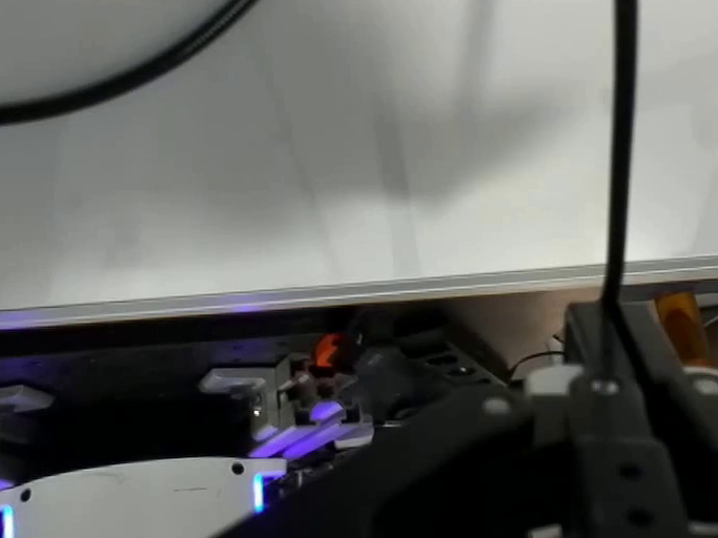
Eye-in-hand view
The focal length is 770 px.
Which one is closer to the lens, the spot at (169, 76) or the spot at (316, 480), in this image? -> the spot at (316, 480)
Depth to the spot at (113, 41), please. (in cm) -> 16.8 cm
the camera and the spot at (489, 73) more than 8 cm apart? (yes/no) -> yes
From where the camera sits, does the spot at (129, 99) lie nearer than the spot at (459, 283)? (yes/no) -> yes
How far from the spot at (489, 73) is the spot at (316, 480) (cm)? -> 12.2 cm
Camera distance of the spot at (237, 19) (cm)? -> 16.5 cm
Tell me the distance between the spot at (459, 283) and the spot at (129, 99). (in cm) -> 17.4 cm
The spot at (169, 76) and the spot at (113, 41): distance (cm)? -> 1.5 cm
